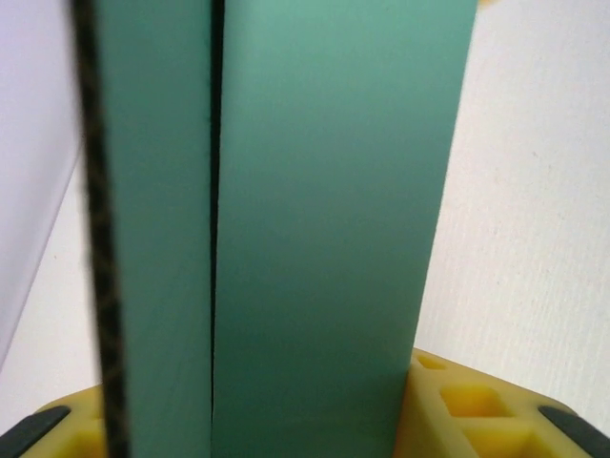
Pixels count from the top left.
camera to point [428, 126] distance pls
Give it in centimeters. 6.8cm.
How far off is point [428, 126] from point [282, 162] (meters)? 0.027m.
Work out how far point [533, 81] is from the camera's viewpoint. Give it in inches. 8.5in.
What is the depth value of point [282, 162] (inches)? 2.6in.
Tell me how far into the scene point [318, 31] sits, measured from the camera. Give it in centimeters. 6.2cm.
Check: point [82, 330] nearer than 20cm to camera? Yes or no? No.
